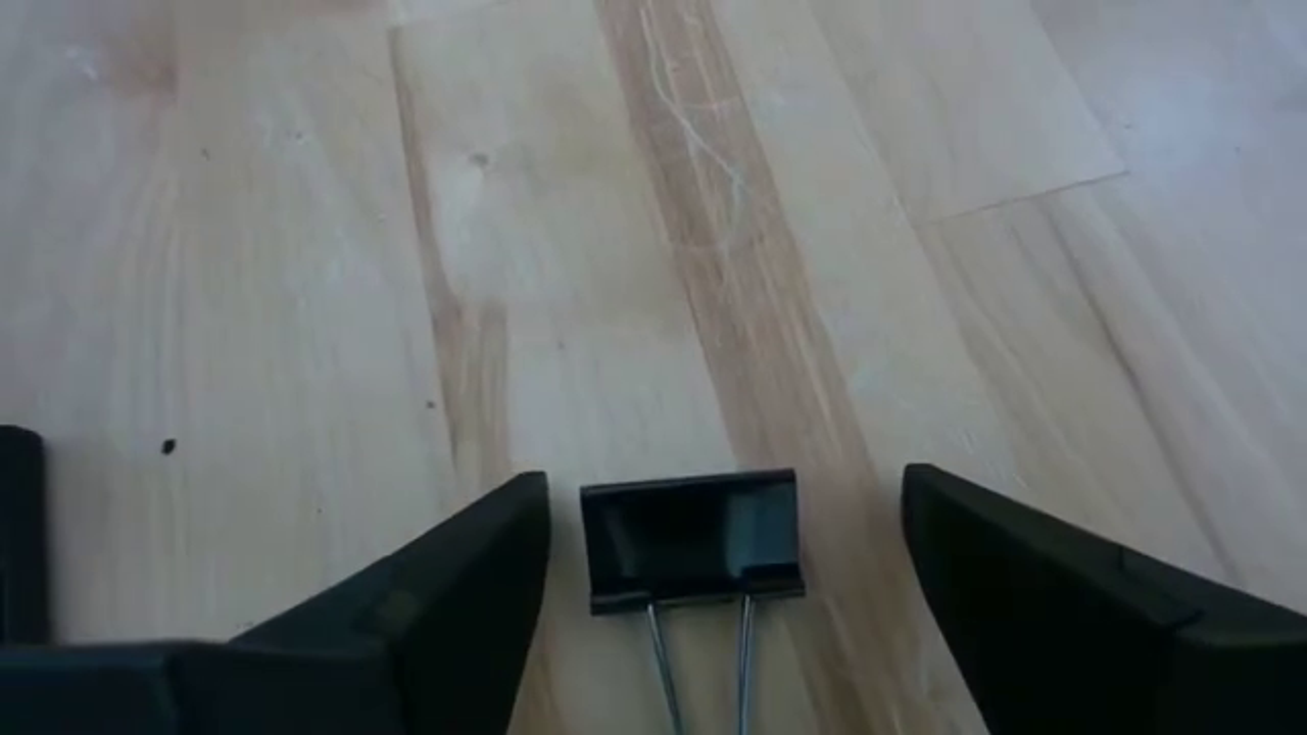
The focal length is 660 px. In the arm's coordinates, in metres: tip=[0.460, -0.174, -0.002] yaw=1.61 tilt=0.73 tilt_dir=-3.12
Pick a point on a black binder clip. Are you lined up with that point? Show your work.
Black binder clip: at (691, 537)
Spot straight below the gripper: (719, 489)
Gap right in the picture: about -0.005 m
Gap up in the picture: about -0.008 m
Picture right, in the arm's axes = (cos(yaw), sin(yaw)) = (cos(1.61), sin(1.61)) = (-0.039, 0.999)
Picture up, in the arm's axes = (-sin(yaw), cos(yaw)) = (-0.999, -0.039)
Move = gap right * picture right + gap up * picture up = -0.005 * (-0.039, 0.999) + (-0.008) * (-0.999, -0.039) = (0.008, -0.005) m
New position = tip + move = (0.460, -0.174) + (0.008, -0.005) = (0.468, -0.179) m
Length of the move = sqrt(0.008^2 + (-0.005)^2) = 0.009 m
Lined up (within 0.02 m)? 0.009 < 0.02, so yes
